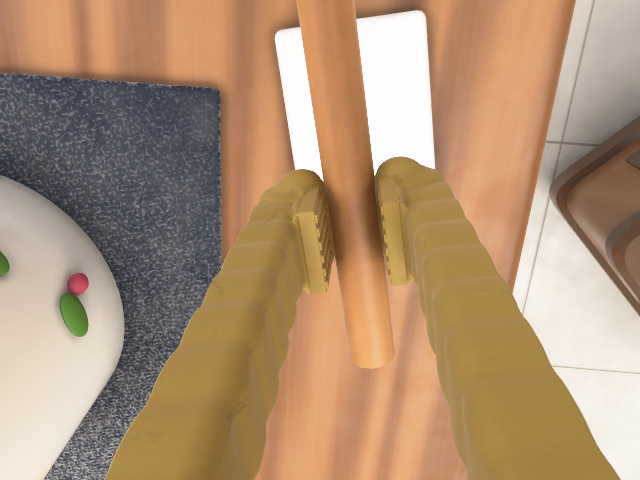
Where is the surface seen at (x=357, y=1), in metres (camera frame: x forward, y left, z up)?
(0.338, -0.022, 0.141)

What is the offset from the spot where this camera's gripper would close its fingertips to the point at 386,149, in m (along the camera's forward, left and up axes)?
(0.128, -0.028, 0.047)

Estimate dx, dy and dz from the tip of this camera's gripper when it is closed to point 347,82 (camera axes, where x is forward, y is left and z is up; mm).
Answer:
(-31, 4, 46)

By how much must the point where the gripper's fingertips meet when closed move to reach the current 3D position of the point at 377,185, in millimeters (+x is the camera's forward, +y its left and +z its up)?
(-15, -8, 11)

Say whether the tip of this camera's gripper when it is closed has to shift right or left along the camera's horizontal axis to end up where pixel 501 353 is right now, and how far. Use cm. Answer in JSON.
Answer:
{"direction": "right", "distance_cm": 2.0}

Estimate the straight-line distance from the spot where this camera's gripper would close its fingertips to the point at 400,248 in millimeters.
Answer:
39

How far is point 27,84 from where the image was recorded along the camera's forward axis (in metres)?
0.361

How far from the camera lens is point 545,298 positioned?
1.221 meters

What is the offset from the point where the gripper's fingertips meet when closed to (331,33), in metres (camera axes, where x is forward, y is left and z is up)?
(-0.038, 0.010, 0.061)

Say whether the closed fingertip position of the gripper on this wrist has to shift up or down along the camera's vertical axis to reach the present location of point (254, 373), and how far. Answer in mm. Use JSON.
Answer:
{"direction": "down", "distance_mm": 40}

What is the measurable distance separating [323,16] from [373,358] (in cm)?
13.7

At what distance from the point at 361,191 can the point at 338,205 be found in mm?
10

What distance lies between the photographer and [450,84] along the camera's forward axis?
0.353m

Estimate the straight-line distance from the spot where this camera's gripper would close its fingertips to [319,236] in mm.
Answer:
33

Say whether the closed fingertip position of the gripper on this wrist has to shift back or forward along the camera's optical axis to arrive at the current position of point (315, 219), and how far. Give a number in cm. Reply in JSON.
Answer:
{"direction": "back", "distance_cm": 3.5}

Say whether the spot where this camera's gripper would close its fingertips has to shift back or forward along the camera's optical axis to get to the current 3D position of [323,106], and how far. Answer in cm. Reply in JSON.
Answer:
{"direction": "back", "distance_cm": 2.7}

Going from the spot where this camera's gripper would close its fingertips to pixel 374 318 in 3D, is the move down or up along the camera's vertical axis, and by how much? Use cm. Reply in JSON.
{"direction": "down", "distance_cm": 4.2}

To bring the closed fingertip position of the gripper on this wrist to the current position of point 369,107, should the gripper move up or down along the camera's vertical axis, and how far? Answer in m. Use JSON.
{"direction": "up", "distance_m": 0.071}

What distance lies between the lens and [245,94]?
0.363 metres
